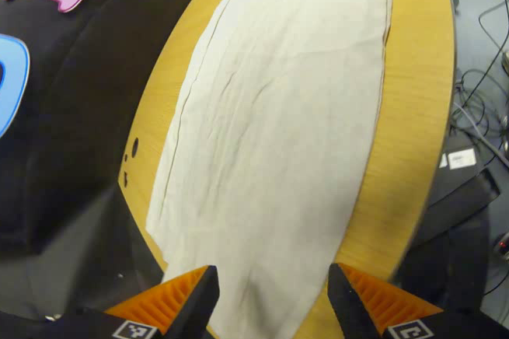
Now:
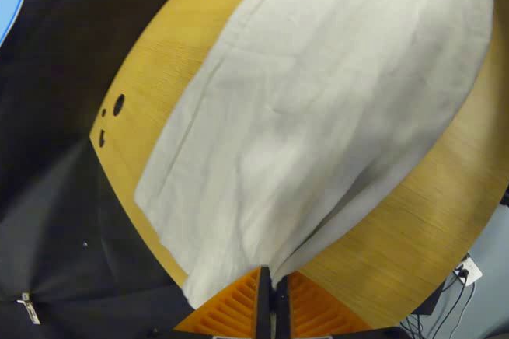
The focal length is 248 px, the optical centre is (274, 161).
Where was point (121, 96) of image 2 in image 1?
[136, 139]
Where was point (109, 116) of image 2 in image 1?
[130, 159]
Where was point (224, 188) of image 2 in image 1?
[192, 181]
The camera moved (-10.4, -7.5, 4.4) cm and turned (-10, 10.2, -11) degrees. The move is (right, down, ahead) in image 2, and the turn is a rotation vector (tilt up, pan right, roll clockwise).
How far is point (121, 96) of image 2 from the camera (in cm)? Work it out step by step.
Match in image 1: (136, 139)
Lens distortion: too large to triangulate
Estimated depth: about 45.5 cm
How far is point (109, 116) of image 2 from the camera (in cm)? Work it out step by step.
Match in image 1: (130, 159)
Lens distortion: too large to triangulate
Estimated depth: about 46.7 cm
